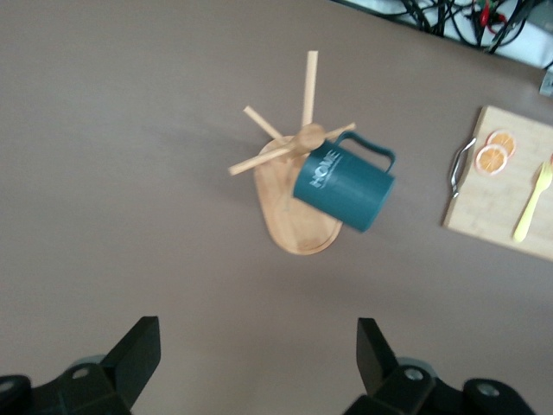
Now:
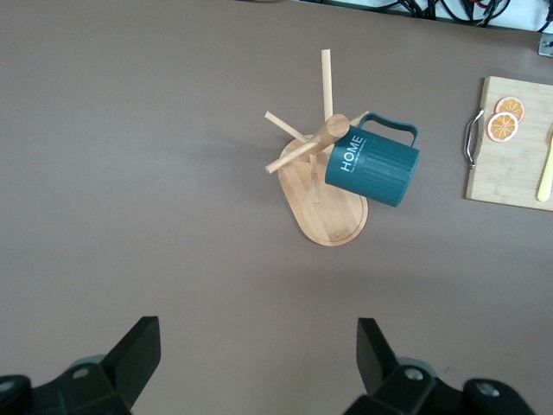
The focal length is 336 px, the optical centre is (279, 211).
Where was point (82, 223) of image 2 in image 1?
[39, 191]
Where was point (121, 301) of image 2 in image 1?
[70, 279]
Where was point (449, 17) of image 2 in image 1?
[457, 38]
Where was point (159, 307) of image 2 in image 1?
[110, 291]
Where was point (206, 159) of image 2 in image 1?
[181, 144]
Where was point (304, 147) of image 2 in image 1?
[276, 152]
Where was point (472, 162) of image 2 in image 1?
[455, 190]
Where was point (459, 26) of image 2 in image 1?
[465, 49]
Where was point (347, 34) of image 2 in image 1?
[350, 36]
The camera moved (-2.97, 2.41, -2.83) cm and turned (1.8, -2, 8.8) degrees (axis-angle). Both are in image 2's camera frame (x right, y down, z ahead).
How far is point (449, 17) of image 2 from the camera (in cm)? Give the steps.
Same point in image 1: (457, 38)
Lens distortion: small
Without the rotation = (457, 38) rotated by (-1.8, 2, -8.8) degrees = (441, 22)
Disparity in x = 441 - 449 = -8 px, too small to triangulate
Depth by eye ≈ 64.7 cm
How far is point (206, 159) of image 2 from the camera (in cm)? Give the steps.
Same point in image 1: (181, 144)
Lens distortion: small
Without the rotation = (181, 144) rotated by (-1.8, 2, -8.8) degrees = (186, 170)
Disparity in x = 186 - 206 = -20 px
Pixels from centre = 186 - 279 = -93 px
Depth = (focal length · move right - pixels from centre · move ahead) / disparity = (336 · (-2.97) - (-93) · (-2.83)) / (-20) = (-997.92 - 263.19) / (-20) = -1261.11 / (-20) = 63.1 cm
